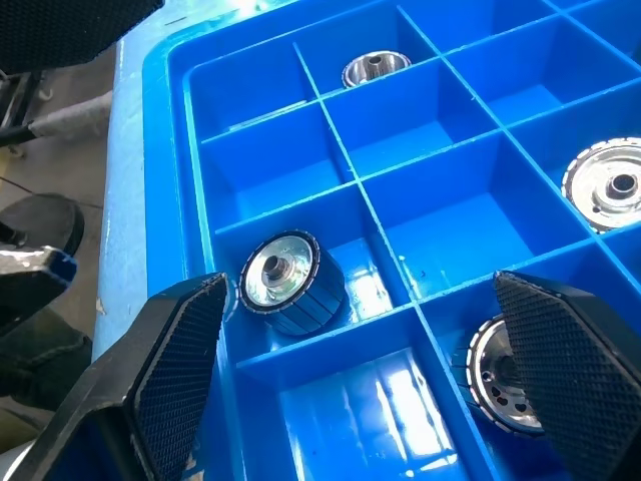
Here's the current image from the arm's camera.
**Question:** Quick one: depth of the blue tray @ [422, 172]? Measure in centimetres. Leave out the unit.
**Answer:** 15

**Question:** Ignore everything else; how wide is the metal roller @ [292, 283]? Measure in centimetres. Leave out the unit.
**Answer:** 4

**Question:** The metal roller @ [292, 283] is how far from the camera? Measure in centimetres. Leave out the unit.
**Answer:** 14

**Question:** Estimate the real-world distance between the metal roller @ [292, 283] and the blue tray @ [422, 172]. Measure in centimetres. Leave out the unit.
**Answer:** 6

